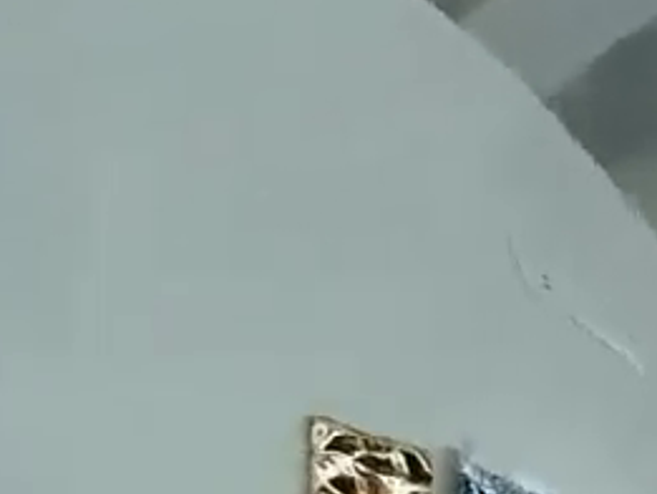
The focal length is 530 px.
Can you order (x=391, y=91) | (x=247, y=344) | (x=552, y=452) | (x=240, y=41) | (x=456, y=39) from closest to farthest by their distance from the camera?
(x=247, y=344), (x=552, y=452), (x=240, y=41), (x=391, y=91), (x=456, y=39)

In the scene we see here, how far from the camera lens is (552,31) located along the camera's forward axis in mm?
2384

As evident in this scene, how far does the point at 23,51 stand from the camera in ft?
0.68

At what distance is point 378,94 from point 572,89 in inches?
131.58

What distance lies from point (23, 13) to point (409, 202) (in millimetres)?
254

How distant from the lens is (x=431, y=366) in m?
0.26

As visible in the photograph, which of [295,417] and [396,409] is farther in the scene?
[396,409]

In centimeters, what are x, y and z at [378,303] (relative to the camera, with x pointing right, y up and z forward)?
(2.5, -2.8, 26.3)

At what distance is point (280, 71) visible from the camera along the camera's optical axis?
337 mm

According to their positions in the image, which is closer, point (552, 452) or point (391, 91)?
point (552, 452)

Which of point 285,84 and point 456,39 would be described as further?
point 456,39

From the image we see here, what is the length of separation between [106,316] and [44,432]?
0.153 ft

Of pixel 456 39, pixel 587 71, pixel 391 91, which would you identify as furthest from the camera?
pixel 587 71

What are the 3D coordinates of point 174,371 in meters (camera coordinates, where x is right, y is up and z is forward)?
(-0.052, -0.041, 0.171)

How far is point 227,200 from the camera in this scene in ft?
0.77

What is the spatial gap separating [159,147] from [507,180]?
0.38 meters

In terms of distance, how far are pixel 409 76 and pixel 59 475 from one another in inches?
18.16

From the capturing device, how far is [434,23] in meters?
0.72

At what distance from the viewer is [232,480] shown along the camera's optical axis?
16.1cm

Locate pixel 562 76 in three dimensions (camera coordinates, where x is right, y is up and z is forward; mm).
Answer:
(1248, 959, 2583)

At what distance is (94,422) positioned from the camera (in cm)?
14.3

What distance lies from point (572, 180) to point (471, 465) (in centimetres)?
63.4

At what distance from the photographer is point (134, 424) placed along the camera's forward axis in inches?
5.95
